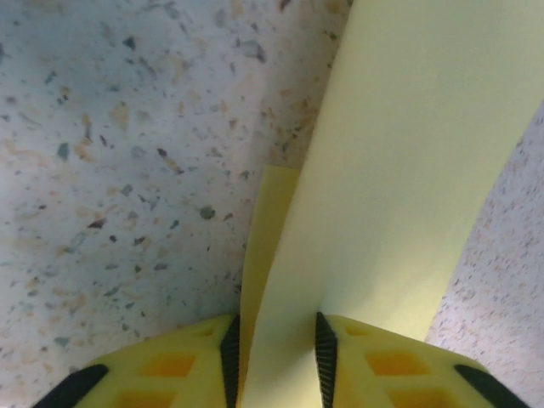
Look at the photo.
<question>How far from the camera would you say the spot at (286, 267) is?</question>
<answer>88 millimeters</answer>
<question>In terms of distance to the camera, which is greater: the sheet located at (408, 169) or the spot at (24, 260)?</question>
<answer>The sheet located at (408, 169)</answer>
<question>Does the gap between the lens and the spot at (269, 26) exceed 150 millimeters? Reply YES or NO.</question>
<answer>NO</answer>
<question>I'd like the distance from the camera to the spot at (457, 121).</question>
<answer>105 millimeters</answer>
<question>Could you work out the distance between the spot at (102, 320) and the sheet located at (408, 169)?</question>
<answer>92 millimeters</answer>
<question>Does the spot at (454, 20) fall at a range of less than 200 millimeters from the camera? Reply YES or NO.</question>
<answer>YES</answer>
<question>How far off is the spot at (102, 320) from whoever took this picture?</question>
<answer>75 millimeters</answer>
